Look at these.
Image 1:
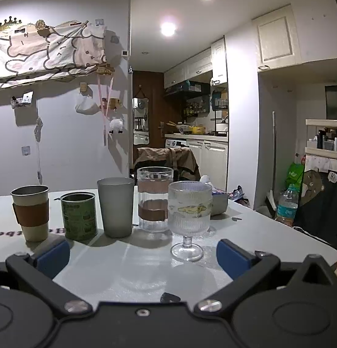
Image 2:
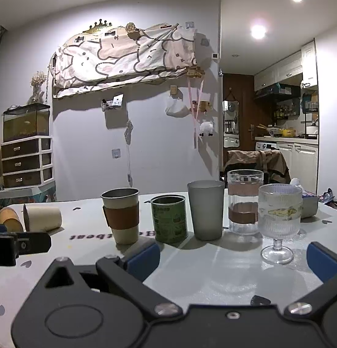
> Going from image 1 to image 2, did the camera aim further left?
yes
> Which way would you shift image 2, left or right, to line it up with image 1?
left
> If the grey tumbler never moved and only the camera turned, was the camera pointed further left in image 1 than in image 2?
no
